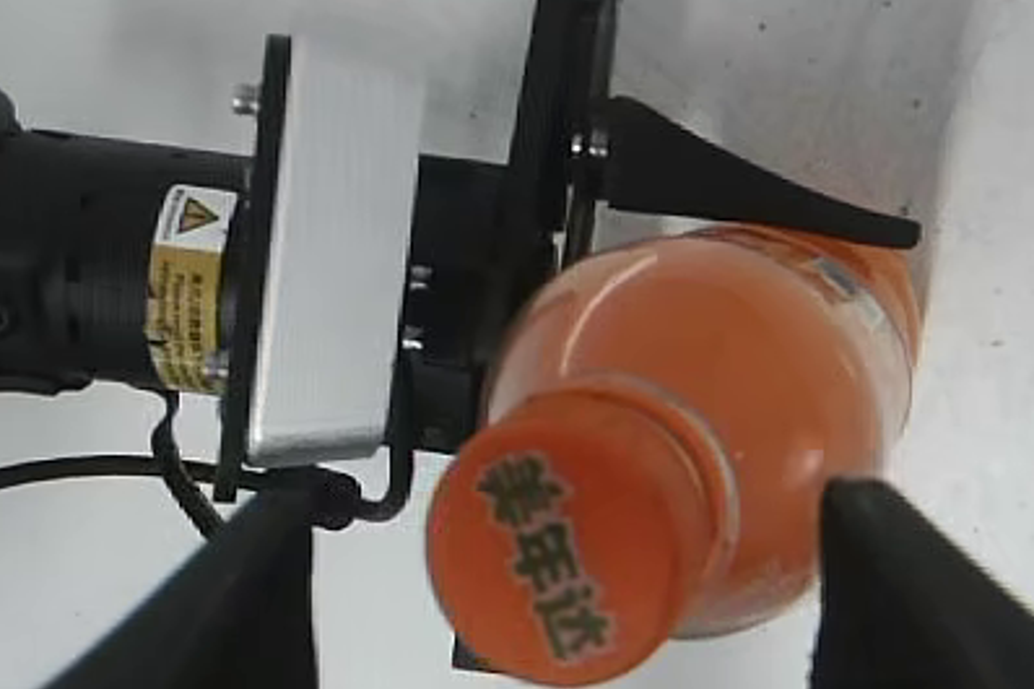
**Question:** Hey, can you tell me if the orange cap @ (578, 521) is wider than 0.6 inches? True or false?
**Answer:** True

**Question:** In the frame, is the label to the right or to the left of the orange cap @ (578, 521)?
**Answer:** Left

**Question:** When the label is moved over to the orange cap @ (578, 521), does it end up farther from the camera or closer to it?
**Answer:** Closer

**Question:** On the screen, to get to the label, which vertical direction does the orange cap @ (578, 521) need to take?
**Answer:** Up

